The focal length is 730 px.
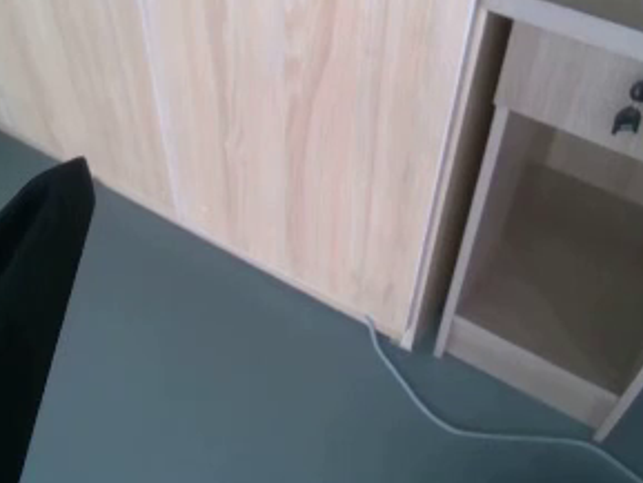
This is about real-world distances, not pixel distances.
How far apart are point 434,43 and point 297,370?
0.605m

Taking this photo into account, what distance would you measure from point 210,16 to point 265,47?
8.3 centimetres

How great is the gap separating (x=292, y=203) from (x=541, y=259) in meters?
0.416

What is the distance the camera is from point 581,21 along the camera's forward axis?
0.676 m

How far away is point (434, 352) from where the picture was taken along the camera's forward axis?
120.7 centimetres

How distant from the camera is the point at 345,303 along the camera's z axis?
117.9 cm

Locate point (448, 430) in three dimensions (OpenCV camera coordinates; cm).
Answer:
(18.9, 28.7, 113.9)

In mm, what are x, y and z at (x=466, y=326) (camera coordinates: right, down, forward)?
(216, 128, 1131)

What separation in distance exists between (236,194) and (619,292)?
60.8 cm

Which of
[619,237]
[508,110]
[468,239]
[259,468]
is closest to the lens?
[508,110]

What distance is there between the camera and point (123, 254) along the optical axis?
50.78 inches

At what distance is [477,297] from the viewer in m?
1.143

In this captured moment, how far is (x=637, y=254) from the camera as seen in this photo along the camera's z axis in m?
1.189

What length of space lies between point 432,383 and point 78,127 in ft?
2.386

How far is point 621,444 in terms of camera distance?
1137mm

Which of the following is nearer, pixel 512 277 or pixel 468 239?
pixel 468 239

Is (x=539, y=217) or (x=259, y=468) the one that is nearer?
(x=259, y=468)

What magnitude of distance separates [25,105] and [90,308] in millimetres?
383

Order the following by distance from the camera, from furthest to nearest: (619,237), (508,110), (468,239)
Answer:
1. (619,237)
2. (468,239)
3. (508,110)

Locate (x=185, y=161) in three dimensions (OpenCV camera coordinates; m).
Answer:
(-0.216, -0.126, 1.142)

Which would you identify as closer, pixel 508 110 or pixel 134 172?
pixel 508 110

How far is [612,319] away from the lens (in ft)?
3.682

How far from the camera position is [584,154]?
4.015 ft
